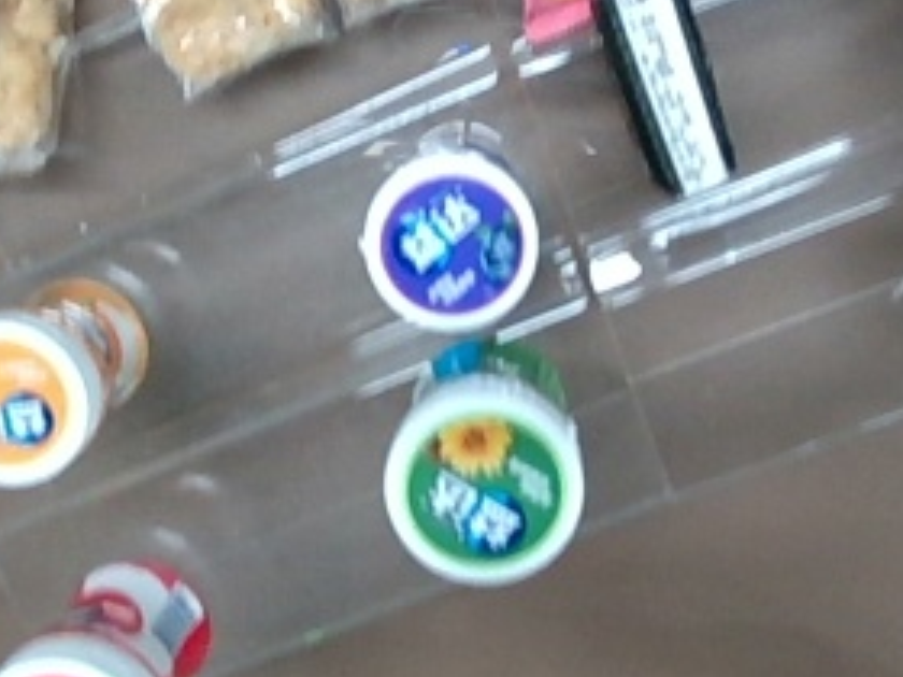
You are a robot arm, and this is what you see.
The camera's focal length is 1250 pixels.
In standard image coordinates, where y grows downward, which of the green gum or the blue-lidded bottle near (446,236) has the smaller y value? the blue-lidded bottle
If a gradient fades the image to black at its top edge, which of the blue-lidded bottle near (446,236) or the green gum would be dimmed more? the blue-lidded bottle
